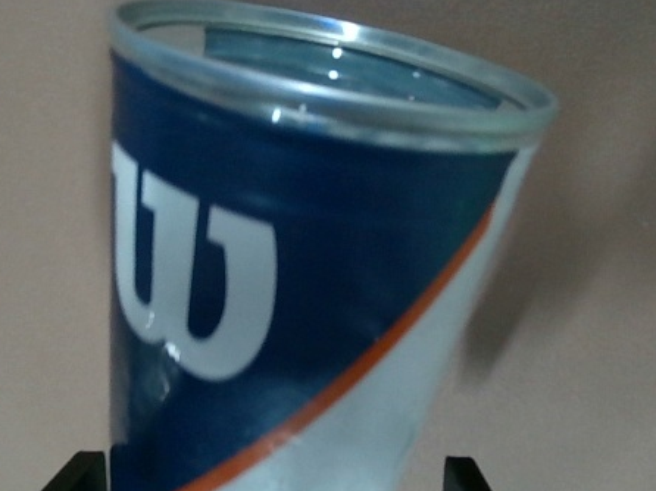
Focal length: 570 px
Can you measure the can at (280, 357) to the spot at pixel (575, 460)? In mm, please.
130 millimetres

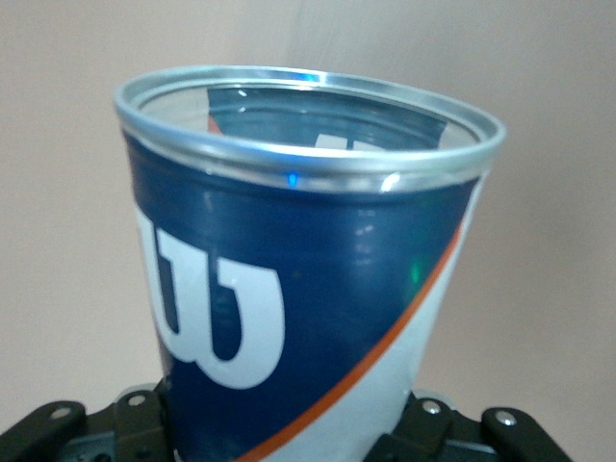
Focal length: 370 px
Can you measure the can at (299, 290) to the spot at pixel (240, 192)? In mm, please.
22 millimetres

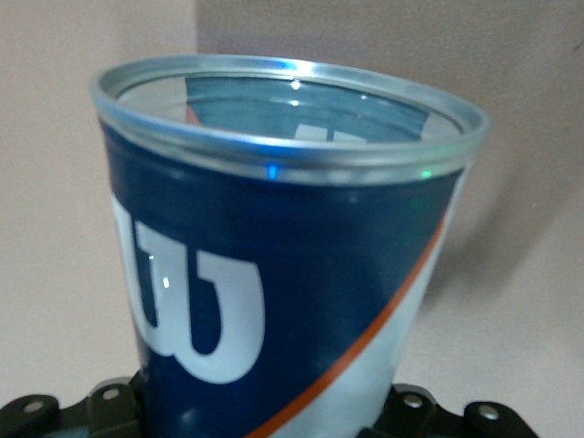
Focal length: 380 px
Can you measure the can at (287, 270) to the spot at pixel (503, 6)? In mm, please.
88 millimetres

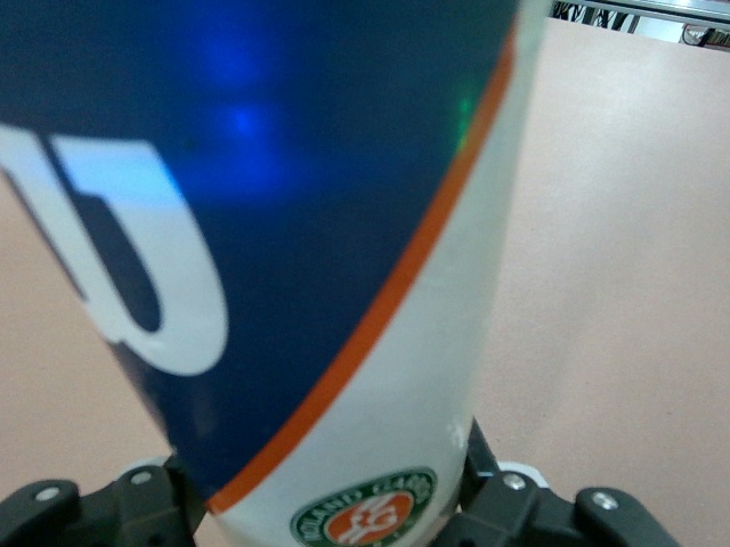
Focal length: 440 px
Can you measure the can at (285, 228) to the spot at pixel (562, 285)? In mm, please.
290 millimetres

